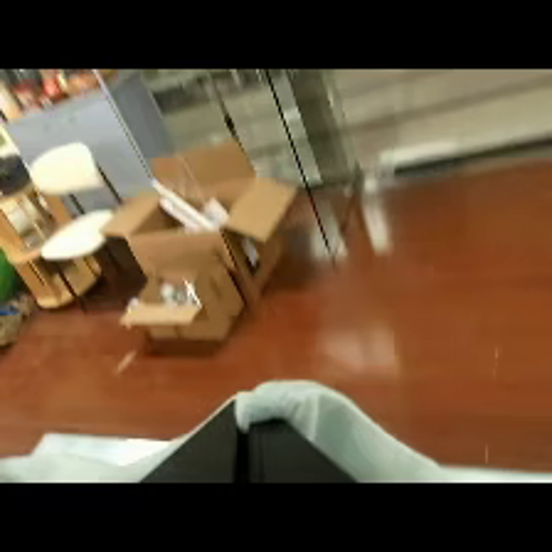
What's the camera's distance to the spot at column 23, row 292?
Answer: About 1.74 metres from the camera.
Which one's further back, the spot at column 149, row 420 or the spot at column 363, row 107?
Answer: The spot at column 363, row 107 is farther.
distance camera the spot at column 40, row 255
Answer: It's about 1.59 metres away.
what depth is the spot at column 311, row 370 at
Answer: It's 1.08 metres away.
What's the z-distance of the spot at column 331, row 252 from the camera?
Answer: Roughly 1.36 metres from the viewpoint.
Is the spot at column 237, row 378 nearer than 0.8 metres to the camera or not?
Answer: Nope.
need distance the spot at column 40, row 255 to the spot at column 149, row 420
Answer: ~0.69 metres
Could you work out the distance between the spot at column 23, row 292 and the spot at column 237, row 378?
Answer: 0.90 metres
